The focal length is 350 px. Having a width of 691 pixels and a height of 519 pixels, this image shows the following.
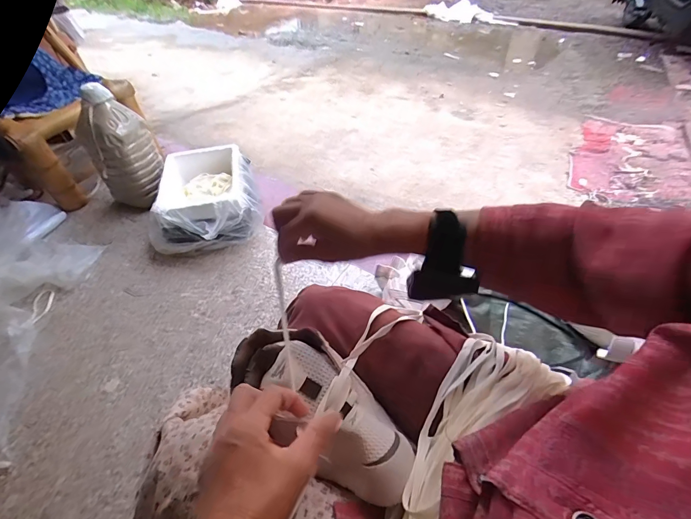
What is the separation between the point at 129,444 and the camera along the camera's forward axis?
2.452ft

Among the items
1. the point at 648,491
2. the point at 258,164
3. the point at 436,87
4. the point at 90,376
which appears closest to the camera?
the point at 648,491

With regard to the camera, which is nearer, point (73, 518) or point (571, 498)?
point (571, 498)

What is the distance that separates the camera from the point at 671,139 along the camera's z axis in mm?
1922

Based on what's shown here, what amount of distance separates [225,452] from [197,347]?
28.39 inches

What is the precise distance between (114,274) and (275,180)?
0.659 metres

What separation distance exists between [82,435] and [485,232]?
92.0cm

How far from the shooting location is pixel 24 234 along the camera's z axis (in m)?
1.173

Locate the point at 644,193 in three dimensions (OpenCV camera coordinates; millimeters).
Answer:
(1317, -290, 1548)

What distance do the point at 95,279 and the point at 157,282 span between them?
19.5 centimetres

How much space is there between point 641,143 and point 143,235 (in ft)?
8.146

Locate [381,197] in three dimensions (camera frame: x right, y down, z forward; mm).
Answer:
(137, -240, 1353)

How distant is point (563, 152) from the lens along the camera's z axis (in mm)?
1852

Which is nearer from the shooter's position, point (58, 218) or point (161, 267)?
point (161, 267)

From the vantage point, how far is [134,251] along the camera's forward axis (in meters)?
1.150

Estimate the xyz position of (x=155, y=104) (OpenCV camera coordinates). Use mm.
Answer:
(-1224, -997, 2255)

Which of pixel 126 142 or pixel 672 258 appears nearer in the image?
pixel 672 258

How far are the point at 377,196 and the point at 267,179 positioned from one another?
1.503 ft

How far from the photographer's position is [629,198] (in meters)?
1.525

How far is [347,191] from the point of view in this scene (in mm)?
1455

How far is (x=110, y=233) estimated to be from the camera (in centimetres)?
124.2

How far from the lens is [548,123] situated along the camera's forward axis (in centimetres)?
215.2

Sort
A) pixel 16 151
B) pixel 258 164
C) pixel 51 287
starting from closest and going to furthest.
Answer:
1. pixel 51 287
2. pixel 16 151
3. pixel 258 164
